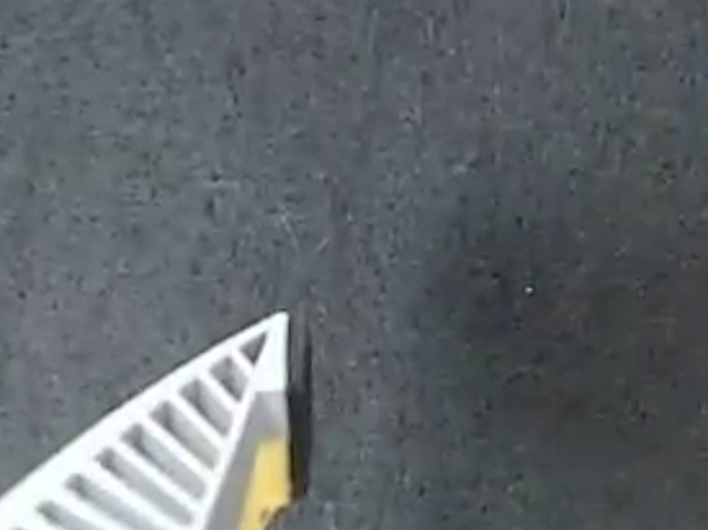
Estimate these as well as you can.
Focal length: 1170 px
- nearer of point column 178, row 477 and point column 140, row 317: point column 178, row 477
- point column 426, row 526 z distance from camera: 0.160 metres
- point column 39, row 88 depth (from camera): 0.160 metres
